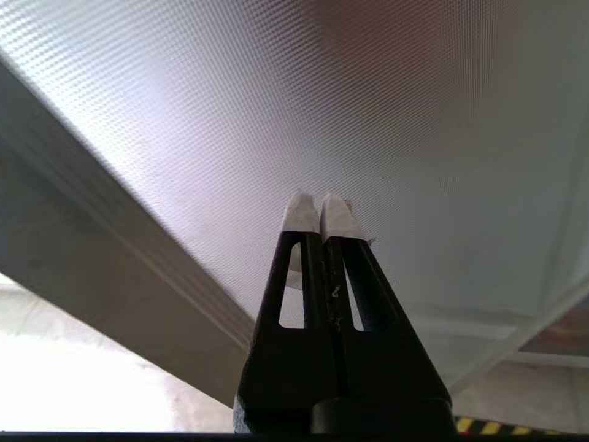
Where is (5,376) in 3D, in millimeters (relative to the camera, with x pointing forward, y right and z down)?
(1865, -1403, 755)

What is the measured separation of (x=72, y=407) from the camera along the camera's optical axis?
1.635m

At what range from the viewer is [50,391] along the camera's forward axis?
1.721 metres

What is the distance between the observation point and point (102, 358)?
1.736 meters

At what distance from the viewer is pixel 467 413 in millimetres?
1190

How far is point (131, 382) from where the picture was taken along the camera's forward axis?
1.611 metres

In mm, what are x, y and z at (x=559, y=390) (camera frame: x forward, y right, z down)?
(1143, 761, 488)

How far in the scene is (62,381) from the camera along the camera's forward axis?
1733mm

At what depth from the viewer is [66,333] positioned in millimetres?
1896

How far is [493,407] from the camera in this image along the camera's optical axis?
1.176 metres

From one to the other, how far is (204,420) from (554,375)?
1.146m

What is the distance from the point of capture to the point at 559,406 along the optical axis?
1124mm

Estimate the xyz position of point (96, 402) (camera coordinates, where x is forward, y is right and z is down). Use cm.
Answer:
(160.6, -81.9, 75.1)
